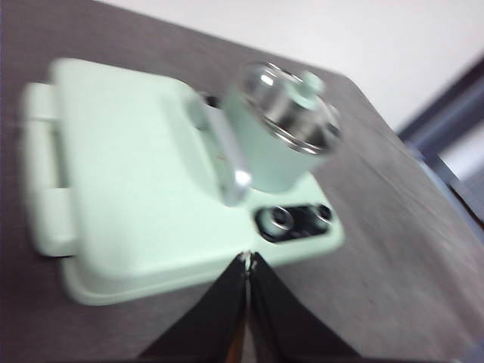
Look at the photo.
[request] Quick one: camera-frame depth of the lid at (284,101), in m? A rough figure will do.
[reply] 0.43 m.
